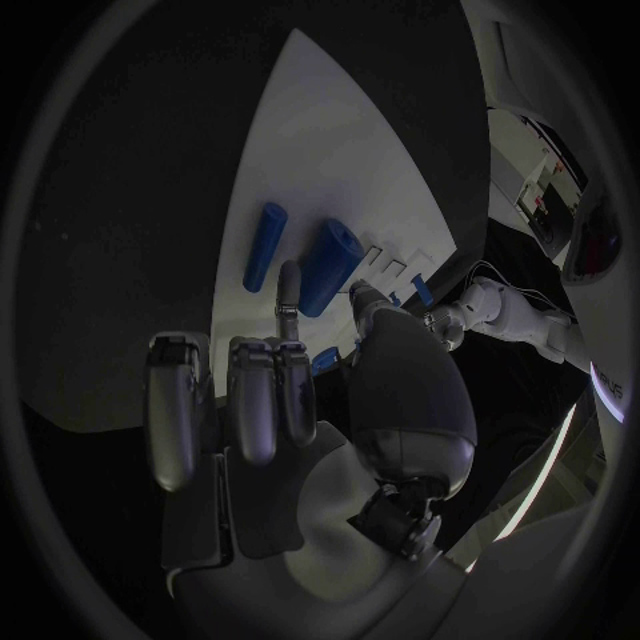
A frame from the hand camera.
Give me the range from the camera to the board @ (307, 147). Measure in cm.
That's 7 centimeters.

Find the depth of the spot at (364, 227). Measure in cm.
I'd estimate 13 centimeters.

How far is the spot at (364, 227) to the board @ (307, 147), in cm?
Just about 7 centimeters.

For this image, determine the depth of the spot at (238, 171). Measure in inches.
3 inches, roughly.

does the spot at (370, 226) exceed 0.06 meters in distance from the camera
yes

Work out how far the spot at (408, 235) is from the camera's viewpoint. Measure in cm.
Estimated at 17 centimeters.

